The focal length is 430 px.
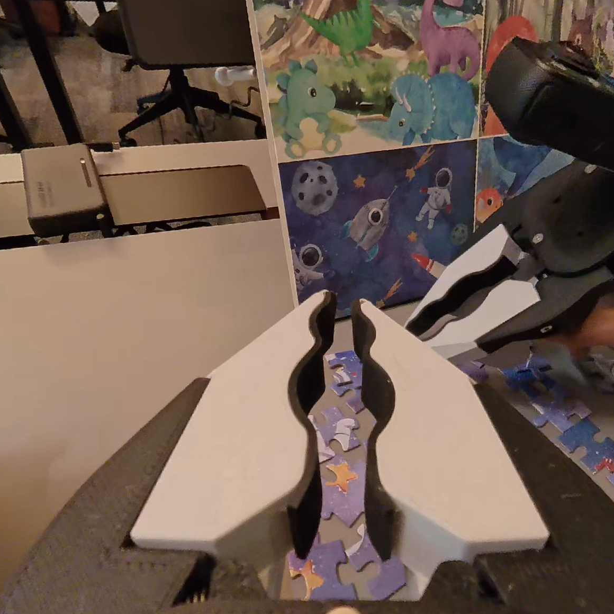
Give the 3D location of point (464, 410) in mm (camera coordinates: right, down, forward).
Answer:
(33, 22, 84)

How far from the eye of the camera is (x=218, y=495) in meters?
0.070

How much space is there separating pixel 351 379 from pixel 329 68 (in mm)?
187

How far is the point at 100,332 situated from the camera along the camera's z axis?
308mm

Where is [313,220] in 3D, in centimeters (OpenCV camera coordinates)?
(0.6, -5.3, 28.5)

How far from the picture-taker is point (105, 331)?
309 millimetres

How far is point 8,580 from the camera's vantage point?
0.630ft

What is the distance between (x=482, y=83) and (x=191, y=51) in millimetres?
188

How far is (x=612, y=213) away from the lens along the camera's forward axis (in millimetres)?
189

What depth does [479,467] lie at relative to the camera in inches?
2.78

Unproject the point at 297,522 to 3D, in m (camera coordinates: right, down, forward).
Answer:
(-0.001, 0.036, 0.068)

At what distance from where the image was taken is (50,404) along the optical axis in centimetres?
26.4

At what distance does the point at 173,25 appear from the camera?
25.7cm

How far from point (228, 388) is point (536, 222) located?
0.201 metres

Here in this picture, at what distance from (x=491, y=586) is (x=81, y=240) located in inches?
17.28

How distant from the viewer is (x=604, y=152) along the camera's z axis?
163 millimetres
